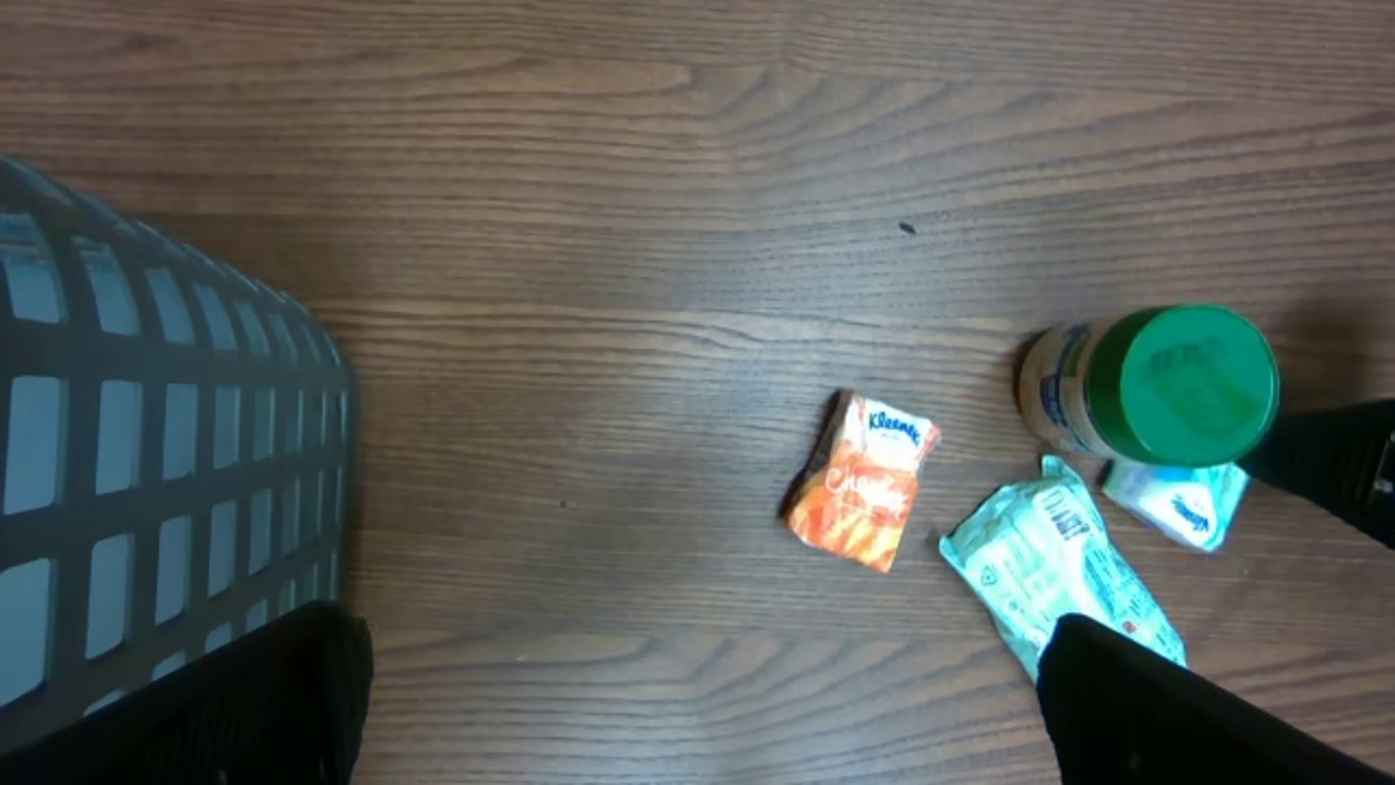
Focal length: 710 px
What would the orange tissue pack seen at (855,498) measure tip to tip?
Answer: About 7.2 centimeters.
